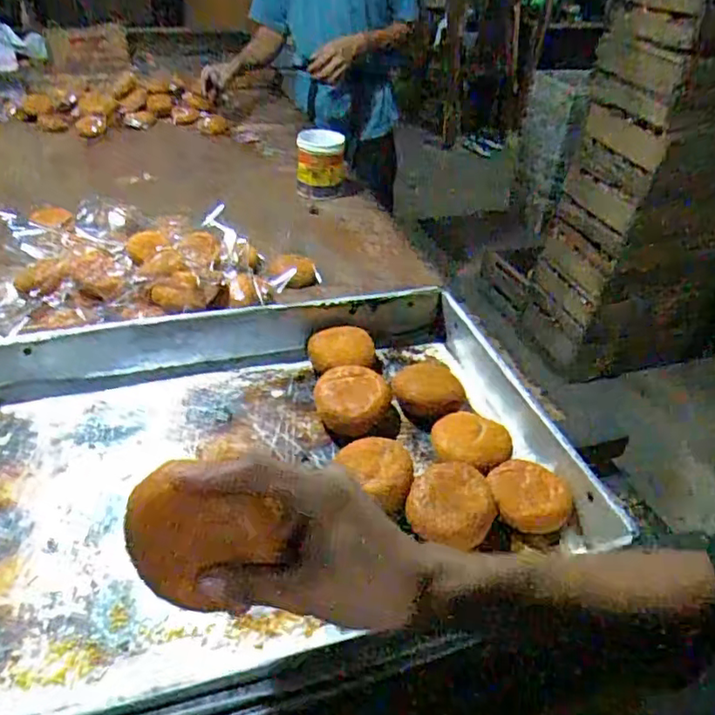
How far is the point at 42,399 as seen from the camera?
661mm

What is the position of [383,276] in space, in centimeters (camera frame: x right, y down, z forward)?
(5.5, -17.2, 129.2)

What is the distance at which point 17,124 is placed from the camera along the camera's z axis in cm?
180.9

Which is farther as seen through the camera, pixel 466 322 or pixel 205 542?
pixel 466 322

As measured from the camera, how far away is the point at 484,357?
0.748 m

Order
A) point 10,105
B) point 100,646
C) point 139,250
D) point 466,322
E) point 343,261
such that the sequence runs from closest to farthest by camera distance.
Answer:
point 100,646 < point 466,322 < point 139,250 < point 343,261 < point 10,105

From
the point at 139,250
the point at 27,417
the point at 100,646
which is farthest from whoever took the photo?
the point at 139,250

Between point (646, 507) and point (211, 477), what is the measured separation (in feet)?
2.089

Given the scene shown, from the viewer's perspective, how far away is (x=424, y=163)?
1.734 meters

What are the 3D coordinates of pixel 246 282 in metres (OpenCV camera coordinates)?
(-0.195, -0.132, 1.065)

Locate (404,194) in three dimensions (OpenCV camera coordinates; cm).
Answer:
(14.8, -51.9, 192.6)

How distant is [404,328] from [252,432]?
9.59 inches

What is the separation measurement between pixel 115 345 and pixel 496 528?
46.5cm

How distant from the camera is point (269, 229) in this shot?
172.2 centimetres

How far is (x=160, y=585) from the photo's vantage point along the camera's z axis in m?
0.312

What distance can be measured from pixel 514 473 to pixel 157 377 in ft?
1.409

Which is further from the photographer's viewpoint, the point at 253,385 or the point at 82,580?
the point at 253,385

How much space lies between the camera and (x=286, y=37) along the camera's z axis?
1.778 meters

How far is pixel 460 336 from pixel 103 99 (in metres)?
1.615

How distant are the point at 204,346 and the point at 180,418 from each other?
0.353 ft

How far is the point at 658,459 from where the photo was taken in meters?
0.779

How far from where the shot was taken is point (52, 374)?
0.689m

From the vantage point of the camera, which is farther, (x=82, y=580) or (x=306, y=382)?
(x=306, y=382)
